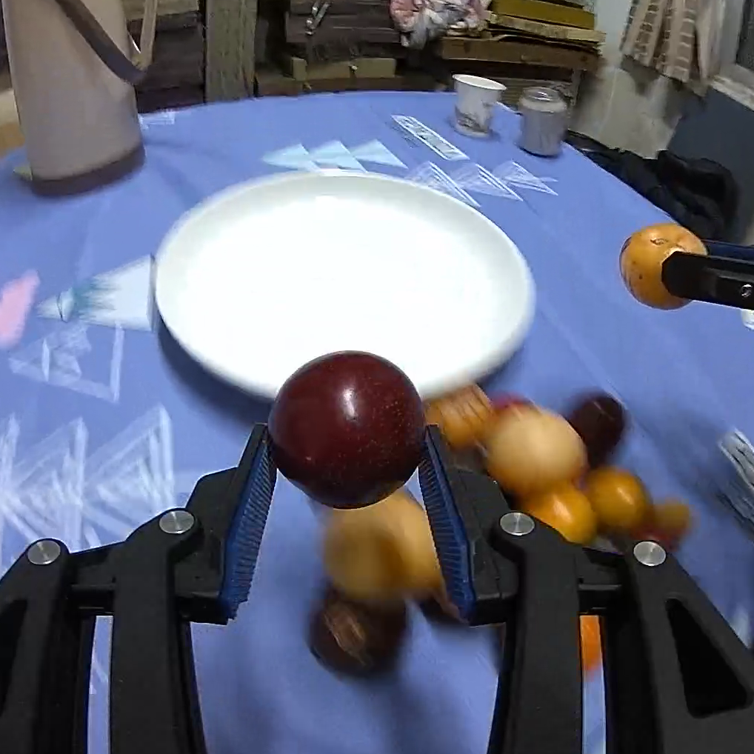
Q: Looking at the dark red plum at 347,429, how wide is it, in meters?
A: Something like 0.038m.
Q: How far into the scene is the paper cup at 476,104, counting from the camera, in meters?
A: Close to 0.581m.
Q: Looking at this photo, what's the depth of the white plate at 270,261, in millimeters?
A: 346mm or so.
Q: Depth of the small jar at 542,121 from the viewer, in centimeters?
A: Estimated at 54.3cm.
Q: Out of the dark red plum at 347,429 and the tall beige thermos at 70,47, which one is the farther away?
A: The tall beige thermos, I'd say.
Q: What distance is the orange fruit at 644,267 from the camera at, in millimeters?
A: Looks like 165mm.
